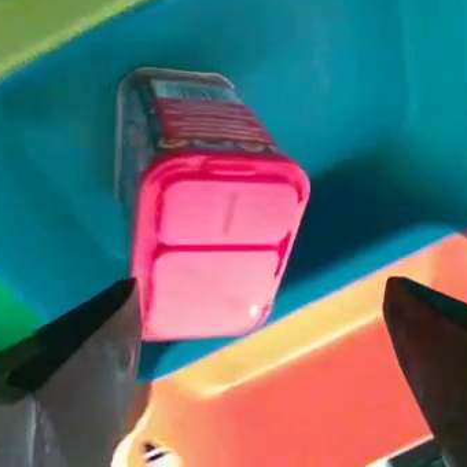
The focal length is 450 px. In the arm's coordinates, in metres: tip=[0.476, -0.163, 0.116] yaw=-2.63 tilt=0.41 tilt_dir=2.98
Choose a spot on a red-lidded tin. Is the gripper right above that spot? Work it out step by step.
Red-lidded tin: pixel (212, 190)
Spot straight below the gripper: (233, 232)
Gap right in the image ≈ -0.006 m
Gap up in the image ≈ 0.015 m
Image right, in the arm's axes = (cos(yaw), sin(yaw)) = (cos(-2.63), sin(-2.63)) = (-0.872, -0.490)
Image up, in the arm's axes = (-sin(yaw), cos(yaw)) = (0.490, -0.872)
Move = gap right · image right + gap up · image up = -0.006 · (-0.872, -0.490) + 0.015 · (0.490, -0.872) = (0.013, -0.010) m
Target = tip + move = (0.476, -0.163) + (0.013, -0.010) = (0.489, -0.173) m
Length of the move = √(0.013² + (-0.010)²) = 0.016 m
Lined up (within 0.02 m)? 0.016 < 0.02, so yes
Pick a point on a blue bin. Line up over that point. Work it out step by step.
Blue bin: pixel (382, 63)
Spot straight below the gripper: (233, 232)
Gap right in the image ≈ 0.097 m
Gap up in the image ≈ 0.021 m
Image right, in the arm's axes = (cos(yaw), sin(yaw)) = (cos(-2.63), sin(-2.63)) = (-0.872, -0.490)
Image up, in the arm's axes = (-sin(yaw), cos(yaw)) = (0.490, -0.872)
Move = gap right · image right + gap up · image up = 0.097 · (-0.872, -0.490) + 0.021 · (0.490, -0.872) = (-0.074, -0.066) m
Target = tip + move = (0.476, -0.163) + (-0.074, -0.066) = (0.402, -0.229) m
Length of the move = √((-0.074)² + (-0.066)²) = 0.099 m
Lined up before the move (within 0.02 m)? 0.099 ≥ 0.02, so no
